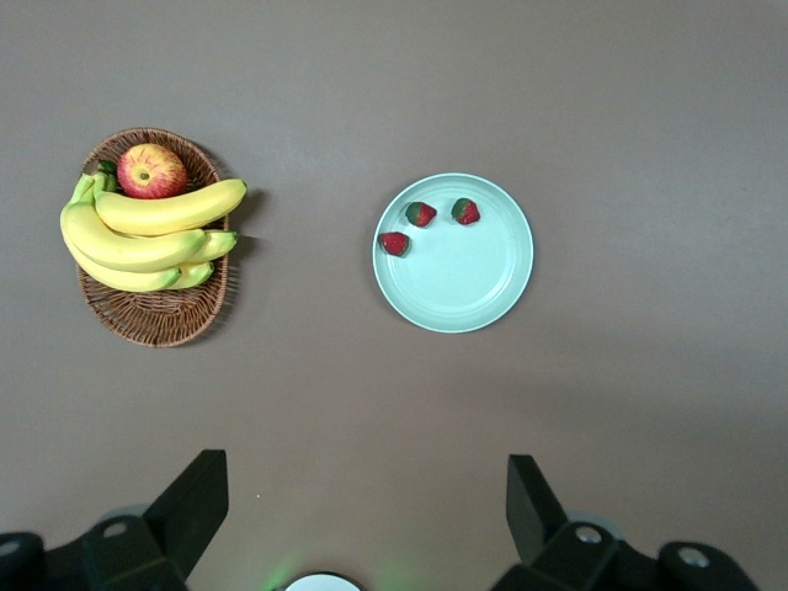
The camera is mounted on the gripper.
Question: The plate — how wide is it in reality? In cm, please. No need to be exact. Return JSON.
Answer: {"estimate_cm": 20}

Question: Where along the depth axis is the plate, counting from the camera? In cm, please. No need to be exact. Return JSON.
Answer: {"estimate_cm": 62}

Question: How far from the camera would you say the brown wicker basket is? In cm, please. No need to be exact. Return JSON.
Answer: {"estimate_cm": 65}

